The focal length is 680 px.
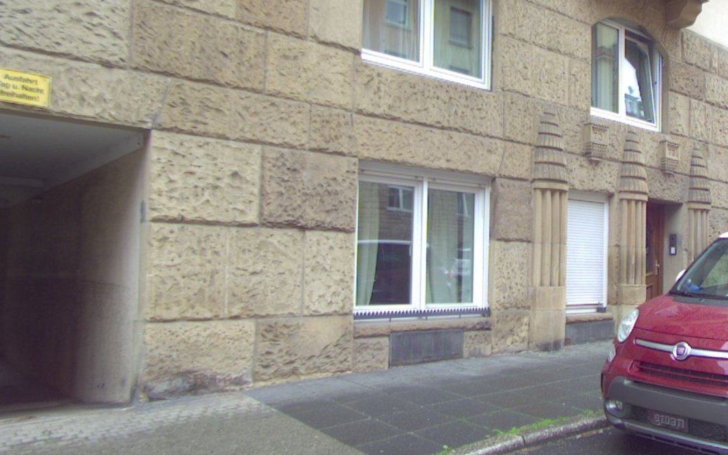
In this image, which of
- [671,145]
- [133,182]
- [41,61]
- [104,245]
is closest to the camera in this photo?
[41,61]

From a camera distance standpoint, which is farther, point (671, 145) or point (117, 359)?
point (671, 145)

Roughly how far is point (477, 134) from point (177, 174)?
141 inches

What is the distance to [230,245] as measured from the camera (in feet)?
21.7

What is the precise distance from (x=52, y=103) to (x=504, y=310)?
17.3 feet

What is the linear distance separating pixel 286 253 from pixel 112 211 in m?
1.84

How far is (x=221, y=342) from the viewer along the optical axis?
6.50 metres

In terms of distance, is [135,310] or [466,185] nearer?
[135,310]

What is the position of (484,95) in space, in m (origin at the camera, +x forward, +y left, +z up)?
(8.25, -1.49, 1.57)

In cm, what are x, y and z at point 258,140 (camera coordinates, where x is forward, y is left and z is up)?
(673, 98, 80)

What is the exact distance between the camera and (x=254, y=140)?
6709 millimetres

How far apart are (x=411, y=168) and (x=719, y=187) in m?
6.65

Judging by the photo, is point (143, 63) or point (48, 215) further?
point (48, 215)

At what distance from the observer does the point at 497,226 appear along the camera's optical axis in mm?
8370

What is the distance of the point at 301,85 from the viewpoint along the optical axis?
695 centimetres

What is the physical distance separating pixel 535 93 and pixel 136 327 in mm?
5516

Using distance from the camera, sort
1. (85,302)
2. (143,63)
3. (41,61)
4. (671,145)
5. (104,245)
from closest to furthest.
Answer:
(41,61) < (143,63) < (104,245) < (85,302) < (671,145)

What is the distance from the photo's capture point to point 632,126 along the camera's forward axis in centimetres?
990

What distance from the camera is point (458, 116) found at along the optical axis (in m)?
7.99

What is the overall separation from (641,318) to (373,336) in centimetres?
335

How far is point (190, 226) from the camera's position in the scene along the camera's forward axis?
638 cm

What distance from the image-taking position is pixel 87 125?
644 cm

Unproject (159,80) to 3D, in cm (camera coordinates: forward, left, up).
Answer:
(624, 174, 123)
